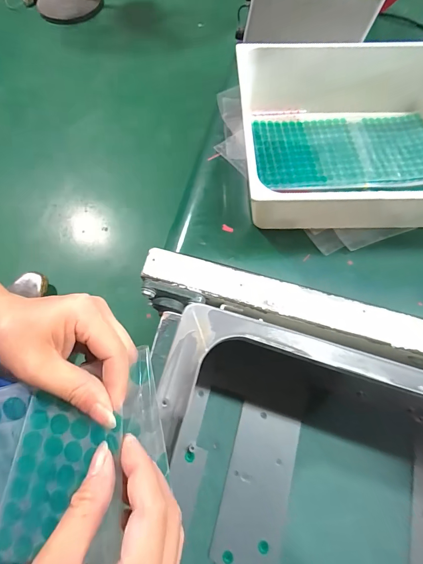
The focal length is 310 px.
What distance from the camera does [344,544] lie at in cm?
38.4

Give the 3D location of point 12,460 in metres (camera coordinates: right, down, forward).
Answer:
(-0.123, 0.107, 0.201)

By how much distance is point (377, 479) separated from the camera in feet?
1.322

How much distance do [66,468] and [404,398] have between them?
386 mm

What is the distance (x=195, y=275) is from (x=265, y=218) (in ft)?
0.411

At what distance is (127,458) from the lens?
182mm

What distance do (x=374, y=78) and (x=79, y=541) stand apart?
67.3 centimetres

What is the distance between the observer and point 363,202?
37.4 centimetres

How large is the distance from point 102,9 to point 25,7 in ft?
1.668

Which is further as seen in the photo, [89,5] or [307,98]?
[89,5]

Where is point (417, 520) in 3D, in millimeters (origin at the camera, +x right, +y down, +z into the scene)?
(223, 255, 395)

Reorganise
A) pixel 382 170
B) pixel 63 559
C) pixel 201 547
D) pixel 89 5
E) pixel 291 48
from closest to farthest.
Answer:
pixel 63 559, pixel 201 547, pixel 291 48, pixel 382 170, pixel 89 5

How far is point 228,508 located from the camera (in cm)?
38.4

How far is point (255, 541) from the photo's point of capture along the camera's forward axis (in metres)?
0.378

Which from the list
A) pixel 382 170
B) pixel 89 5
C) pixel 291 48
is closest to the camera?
pixel 291 48

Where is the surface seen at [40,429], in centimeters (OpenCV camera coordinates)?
(-10.5, 8.8, 19.9)

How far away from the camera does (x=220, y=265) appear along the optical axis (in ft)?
1.488

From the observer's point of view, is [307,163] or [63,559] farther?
[307,163]

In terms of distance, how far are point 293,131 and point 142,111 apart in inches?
48.75

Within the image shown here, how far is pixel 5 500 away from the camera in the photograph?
196mm

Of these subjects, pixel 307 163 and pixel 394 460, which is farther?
pixel 307 163

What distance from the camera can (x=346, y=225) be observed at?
0.475 m

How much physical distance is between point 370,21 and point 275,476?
0.690 m
